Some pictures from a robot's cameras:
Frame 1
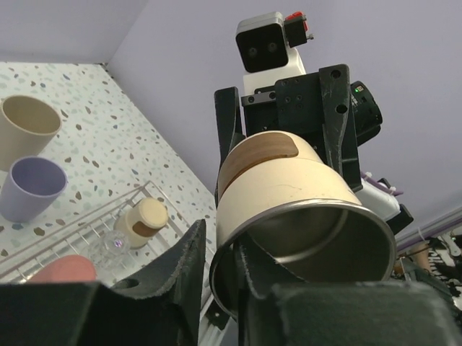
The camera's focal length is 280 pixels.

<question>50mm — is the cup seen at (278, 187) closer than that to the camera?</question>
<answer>no</answer>
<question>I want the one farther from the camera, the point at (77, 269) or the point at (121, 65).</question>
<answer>point at (121, 65)</answer>
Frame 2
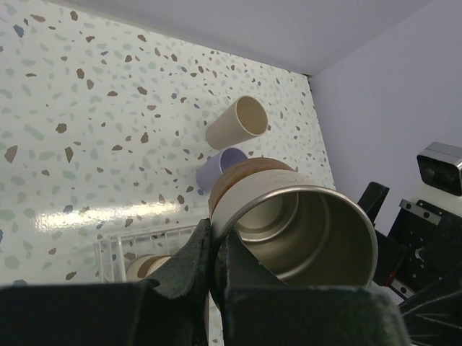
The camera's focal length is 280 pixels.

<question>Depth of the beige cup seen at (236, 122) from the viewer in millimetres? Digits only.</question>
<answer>537</answer>
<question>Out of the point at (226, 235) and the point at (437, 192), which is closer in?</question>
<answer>point at (226, 235)</answer>
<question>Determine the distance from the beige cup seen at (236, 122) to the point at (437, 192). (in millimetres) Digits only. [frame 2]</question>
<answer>347</answer>
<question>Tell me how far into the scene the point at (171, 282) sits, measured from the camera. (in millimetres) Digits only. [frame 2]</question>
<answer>71</answer>
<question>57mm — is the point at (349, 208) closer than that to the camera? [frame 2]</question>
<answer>no</answer>
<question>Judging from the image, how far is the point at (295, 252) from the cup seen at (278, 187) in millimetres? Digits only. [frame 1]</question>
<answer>64</answer>
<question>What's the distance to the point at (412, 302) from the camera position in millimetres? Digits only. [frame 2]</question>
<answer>218</answer>
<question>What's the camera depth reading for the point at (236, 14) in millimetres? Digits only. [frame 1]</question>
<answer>784</answer>
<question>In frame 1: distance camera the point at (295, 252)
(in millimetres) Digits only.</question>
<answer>160</answer>
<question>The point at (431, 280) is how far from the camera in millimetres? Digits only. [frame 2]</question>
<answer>266</answer>
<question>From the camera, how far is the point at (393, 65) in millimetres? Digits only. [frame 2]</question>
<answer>820</answer>
